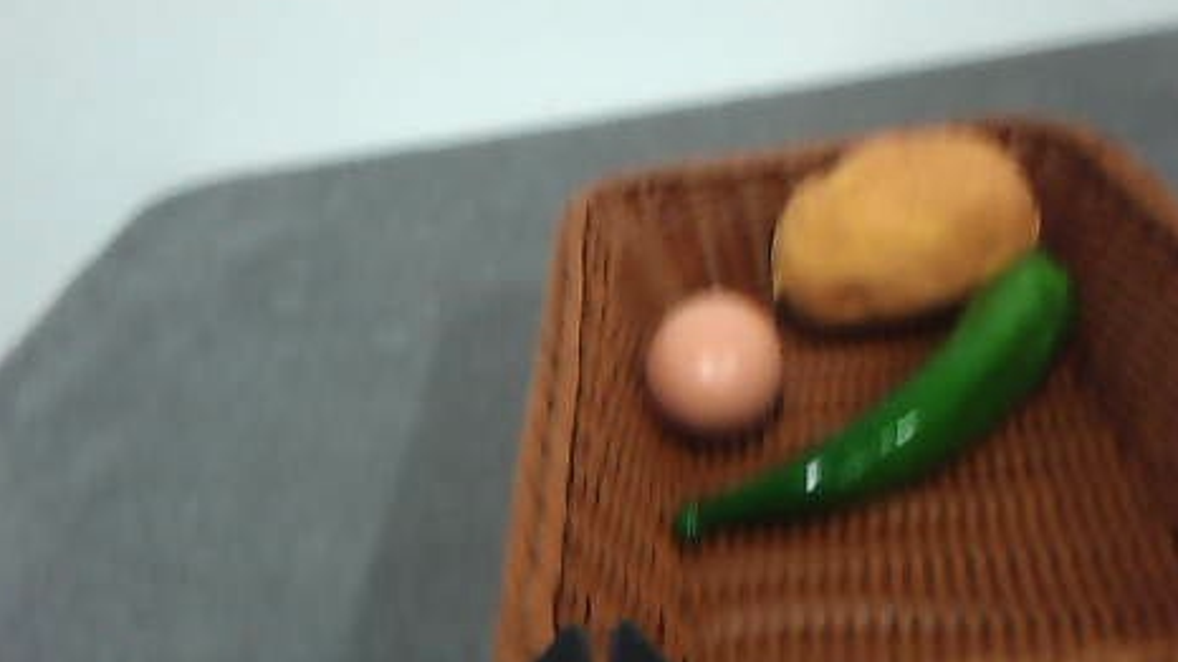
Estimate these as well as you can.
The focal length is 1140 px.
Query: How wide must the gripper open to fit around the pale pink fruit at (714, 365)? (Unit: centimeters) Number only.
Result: 4.3
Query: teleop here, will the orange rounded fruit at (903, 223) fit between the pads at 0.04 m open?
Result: Nope.
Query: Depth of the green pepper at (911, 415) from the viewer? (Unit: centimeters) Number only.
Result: 32.5
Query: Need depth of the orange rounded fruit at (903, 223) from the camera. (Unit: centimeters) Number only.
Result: 37.1
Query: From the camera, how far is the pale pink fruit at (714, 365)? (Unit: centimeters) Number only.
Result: 34.7
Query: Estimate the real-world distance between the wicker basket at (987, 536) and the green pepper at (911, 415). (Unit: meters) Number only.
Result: 0.039
